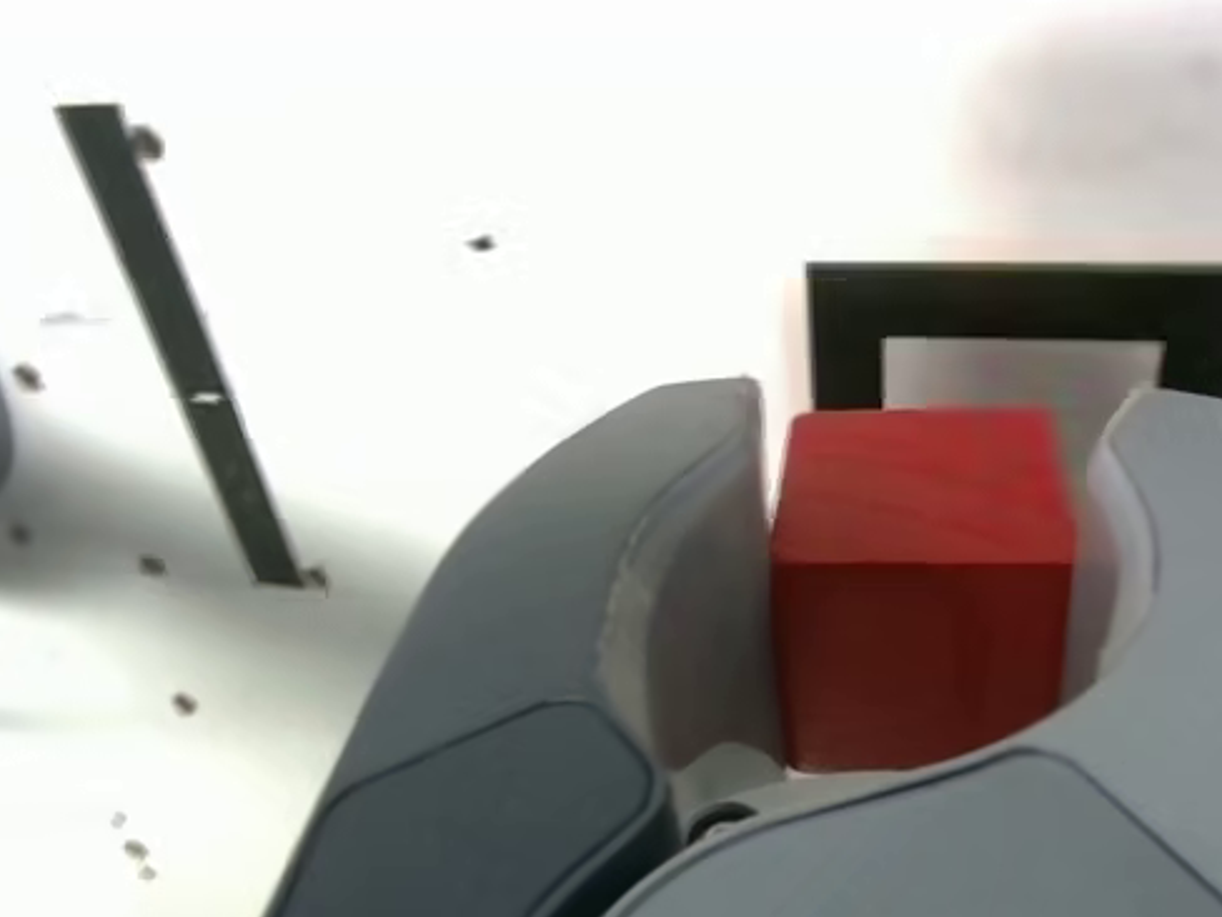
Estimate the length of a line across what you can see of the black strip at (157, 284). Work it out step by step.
True span ≈ 14.7 cm
Edge pixels: (85, 105), (276, 582)
Apparent span = √((276 − 85)² + (582 − 105)²) = 514 px
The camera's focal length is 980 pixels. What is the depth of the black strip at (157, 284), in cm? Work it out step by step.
Depth = focal length × true span ÷ apparent span = 980 × 14.7 ÷ 514 = 28.0 cm
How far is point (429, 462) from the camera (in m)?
0.277
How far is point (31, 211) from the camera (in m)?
0.263
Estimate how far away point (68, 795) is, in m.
0.416
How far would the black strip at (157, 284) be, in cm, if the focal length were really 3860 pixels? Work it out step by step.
Depth = focal length × true span ÷ apparent span = 3860 × 14.7 ÷ 514 = 110.4 cm
